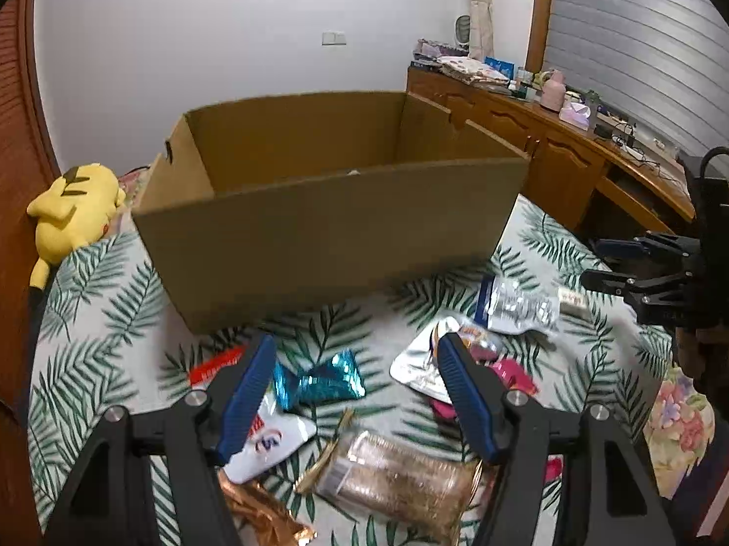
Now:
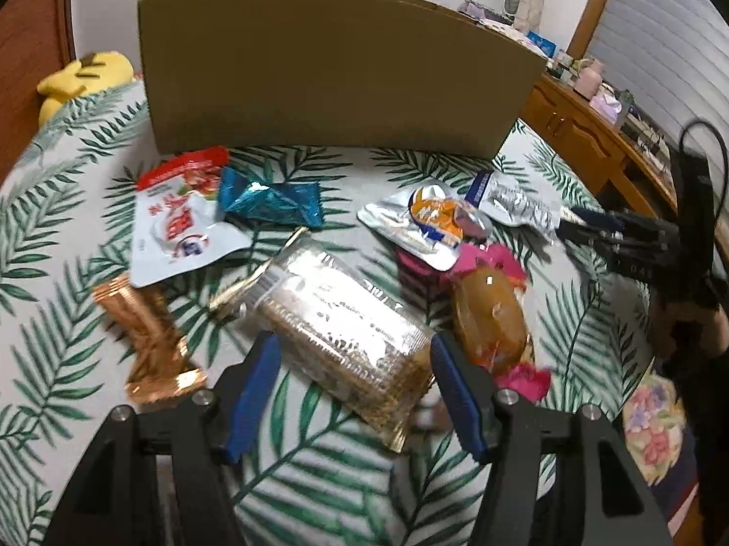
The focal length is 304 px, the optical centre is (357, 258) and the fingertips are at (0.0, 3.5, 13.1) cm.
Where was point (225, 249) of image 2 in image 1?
[297, 440]
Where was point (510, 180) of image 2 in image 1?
[511, 286]
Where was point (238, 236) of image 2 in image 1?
[303, 425]
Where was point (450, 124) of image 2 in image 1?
[449, 249]
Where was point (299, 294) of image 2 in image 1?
[365, 475]
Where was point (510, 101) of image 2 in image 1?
[499, 204]
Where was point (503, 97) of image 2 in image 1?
[492, 204]
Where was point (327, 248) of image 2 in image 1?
[374, 415]
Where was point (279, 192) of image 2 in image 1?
[324, 379]
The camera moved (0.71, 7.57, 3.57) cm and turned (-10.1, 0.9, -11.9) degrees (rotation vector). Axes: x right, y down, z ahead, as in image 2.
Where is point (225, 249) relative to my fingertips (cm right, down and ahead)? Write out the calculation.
In image 1: (297, 440)
Lens distortion: too large to triangulate
Estimated depth ≈ 14.0 cm
Right of the camera ≈ -6.6 cm
Down from the camera ≈ -0.4 cm
Offset = (right, down, depth) - fingertips = (-6.6, -0.4, 14.0) - (0.0, 3.5, 13.1) = (-6.6, -3.9, 0.9) cm
If I closed now, would that point be between the fingertips? no
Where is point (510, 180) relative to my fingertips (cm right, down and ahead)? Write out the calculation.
In image 1: (511, 286)
Lens distortion: too large to triangulate
Estimated depth ≈ 23.4 cm
Right of the camera ≈ 13.3 cm
Down from the camera ≈ -6.8 cm
Offset = (right, down, depth) - fingertips = (13.3, -6.8, 23.4) - (0.0, 3.5, 13.1) = (13.3, -10.3, 10.3) cm
If I closed now, would that point be between the fingertips? no
